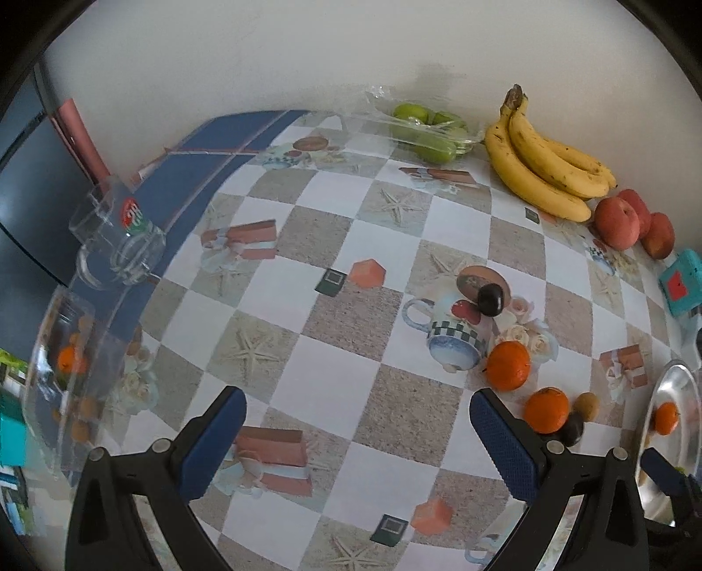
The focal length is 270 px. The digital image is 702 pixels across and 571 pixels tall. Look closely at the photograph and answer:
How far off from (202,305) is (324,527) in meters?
0.22

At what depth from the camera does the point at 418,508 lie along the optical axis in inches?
5.87

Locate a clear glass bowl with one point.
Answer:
[62, 387]

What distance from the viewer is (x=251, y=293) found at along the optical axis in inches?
9.01

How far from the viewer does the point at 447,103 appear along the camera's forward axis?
1.002 feet

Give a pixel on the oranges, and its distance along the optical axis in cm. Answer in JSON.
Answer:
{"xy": [508, 366], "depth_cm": 16.4}

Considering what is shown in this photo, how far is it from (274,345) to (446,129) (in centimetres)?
30.5

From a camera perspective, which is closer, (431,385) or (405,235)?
(431,385)

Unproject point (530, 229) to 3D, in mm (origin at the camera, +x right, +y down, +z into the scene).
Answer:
(193, -88, 244)

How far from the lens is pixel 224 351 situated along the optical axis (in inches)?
8.13

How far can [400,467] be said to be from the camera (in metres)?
0.16

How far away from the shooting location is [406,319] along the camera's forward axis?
21.3cm

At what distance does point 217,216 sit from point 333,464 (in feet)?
0.92

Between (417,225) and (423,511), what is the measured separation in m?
0.25

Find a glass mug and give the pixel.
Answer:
[119, 244]

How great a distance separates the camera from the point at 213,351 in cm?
20.7

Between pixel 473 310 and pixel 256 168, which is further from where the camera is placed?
pixel 256 168

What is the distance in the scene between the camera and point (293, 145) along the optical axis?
33.2 cm

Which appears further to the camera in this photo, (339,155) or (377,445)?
(339,155)

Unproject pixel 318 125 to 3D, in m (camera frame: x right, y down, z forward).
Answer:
(-0.058, -0.290, 0.354)
